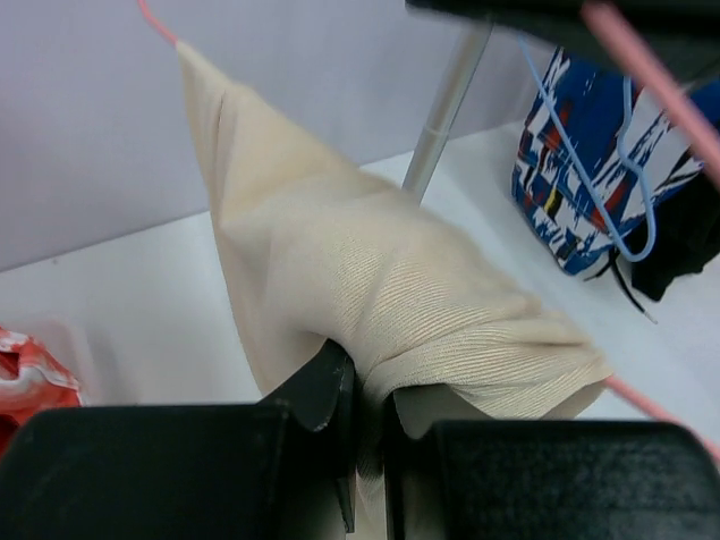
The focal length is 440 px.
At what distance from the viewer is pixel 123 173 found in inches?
21.39

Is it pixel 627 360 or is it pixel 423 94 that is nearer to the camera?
pixel 627 360

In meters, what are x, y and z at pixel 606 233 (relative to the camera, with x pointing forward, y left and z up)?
(0.529, -0.298, 0.045)

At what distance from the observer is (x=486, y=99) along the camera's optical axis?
0.747 meters

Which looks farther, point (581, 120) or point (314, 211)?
point (581, 120)

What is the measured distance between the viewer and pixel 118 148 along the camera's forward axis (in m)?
0.517

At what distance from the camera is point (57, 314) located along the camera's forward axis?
537 mm

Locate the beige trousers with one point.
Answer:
(371, 284)

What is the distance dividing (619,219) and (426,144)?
0.275 m

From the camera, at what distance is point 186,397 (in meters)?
0.486

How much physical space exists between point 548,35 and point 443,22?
55.9 cm

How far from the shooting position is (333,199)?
142 mm

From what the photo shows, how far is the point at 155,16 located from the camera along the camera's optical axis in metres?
0.435

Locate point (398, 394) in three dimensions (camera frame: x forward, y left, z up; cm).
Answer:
(8.5, -0.7, -2.4)

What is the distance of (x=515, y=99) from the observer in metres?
0.781

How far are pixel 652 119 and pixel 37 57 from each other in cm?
60.7

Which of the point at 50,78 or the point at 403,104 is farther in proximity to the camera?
the point at 403,104

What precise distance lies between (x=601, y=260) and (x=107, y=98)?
0.662 metres
